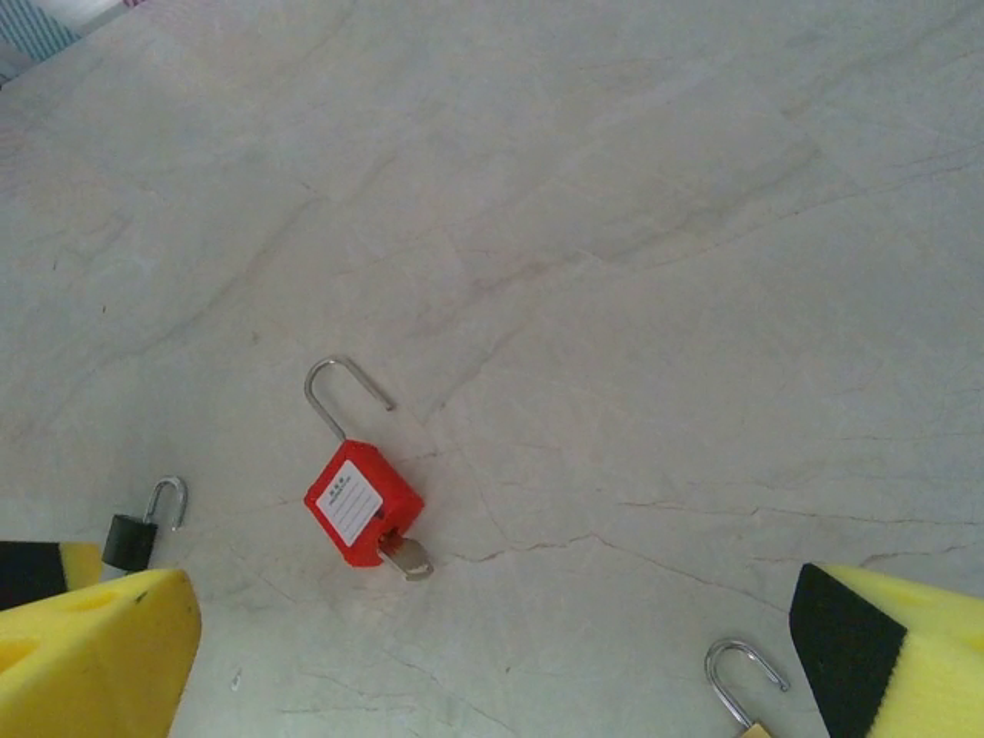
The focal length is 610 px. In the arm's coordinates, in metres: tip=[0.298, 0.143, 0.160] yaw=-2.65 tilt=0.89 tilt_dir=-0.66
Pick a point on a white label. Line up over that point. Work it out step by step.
White label: at (351, 498)
Where the gripper would land: (681, 583)
Offset right in the image ≈ -0.137 m
Offset up in the image ≈ 0.037 m
Image right, in the arm's axes = (cos(yaw), sin(yaw)) = (cos(-2.65), sin(-2.65)) = (-0.882, -0.472)
Image up, in the arm's axes = (-sin(yaw), cos(yaw)) = (0.472, -0.882)
Move = offset right × image right + offset up × image up = -0.137 × (-0.882, -0.472) + 0.037 × (0.472, -0.882) = (0.138, 0.032) m
Goal = tip + move = (0.298, 0.143) + (0.138, 0.032) = (0.436, 0.175) m
Distance to move = √(0.138² + 0.032²) = 0.142 m
Lined up to begin with (within 0.02 m)? 0.142 ≥ 0.02, so no
